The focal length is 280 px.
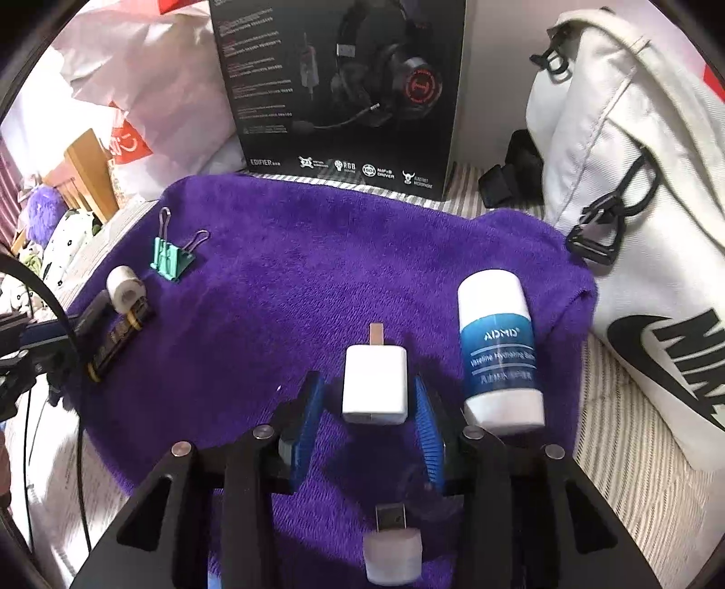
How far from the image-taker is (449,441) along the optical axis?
7.4 centimetres

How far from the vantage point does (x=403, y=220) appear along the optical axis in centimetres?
15.8

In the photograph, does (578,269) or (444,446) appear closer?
(444,446)

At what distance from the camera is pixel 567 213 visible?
118 mm

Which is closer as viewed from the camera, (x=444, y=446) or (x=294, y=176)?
(x=444, y=446)

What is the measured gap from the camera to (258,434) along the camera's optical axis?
0.07m

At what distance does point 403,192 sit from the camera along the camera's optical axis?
0.735 feet

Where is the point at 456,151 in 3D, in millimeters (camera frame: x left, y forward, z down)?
(-92, 252, -169)

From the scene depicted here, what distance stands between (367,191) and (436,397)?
0.19m

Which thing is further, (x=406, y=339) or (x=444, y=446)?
(x=406, y=339)

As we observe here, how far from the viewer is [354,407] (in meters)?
0.10

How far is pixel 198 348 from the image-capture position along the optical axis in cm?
14.4

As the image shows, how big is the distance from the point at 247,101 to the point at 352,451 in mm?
284

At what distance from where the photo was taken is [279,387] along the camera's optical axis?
0.13 meters

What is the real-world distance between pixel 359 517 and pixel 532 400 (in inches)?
3.48

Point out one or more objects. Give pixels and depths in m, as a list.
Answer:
- white cap [392,539]: 0.077 m
- white-and-blue ADMD balm stick [498,354]: 0.104 m
- white plug adapter [374,390]: 0.106 m

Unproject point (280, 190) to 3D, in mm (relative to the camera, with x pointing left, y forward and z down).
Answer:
(63, 178, -84)

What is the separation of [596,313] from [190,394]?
0.24 meters
